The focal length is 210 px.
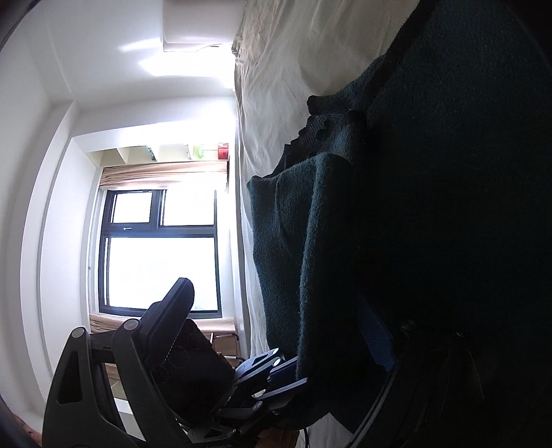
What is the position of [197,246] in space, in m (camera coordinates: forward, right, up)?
(2.177, -0.767, -0.271)

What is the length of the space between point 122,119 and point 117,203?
107.5cm

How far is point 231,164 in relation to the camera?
6.383 ft

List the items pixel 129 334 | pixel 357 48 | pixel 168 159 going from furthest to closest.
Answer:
1. pixel 168 159
2. pixel 357 48
3. pixel 129 334

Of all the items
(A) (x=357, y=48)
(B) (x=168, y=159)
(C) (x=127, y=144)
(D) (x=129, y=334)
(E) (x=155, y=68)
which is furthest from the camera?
(B) (x=168, y=159)

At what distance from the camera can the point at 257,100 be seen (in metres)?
0.525

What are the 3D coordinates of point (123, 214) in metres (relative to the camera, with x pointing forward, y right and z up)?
(2.118, -1.751, 0.073)

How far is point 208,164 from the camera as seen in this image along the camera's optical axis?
88.94 inches

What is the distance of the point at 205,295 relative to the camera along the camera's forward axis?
2041 millimetres

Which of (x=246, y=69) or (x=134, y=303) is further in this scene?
(x=134, y=303)

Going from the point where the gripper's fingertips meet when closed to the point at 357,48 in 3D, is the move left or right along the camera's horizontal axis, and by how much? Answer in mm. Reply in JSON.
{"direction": "right", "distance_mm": 74}

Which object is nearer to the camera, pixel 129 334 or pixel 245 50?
pixel 129 334

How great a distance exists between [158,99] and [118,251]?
172.5cm

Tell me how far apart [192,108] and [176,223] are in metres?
1.241

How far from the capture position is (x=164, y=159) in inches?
85.96

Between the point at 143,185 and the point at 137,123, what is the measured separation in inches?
31.93

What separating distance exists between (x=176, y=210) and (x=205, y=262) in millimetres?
683

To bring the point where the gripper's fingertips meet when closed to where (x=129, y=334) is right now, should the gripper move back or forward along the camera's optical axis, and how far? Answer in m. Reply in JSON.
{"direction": "back", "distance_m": 0.069}

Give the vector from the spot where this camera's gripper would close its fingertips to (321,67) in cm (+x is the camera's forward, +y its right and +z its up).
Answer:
(5.8, 5.6, 20.8)

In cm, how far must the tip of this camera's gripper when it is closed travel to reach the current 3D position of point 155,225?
238.7

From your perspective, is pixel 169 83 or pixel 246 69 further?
pixel 169 83

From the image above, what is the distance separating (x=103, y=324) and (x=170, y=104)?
2.369 metres

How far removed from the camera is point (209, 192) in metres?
2.372

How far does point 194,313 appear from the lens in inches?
76.89

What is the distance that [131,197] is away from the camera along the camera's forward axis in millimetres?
2192

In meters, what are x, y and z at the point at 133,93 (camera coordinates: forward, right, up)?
(1.521, -1.365, 1.285)

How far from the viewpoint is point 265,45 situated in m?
0.450
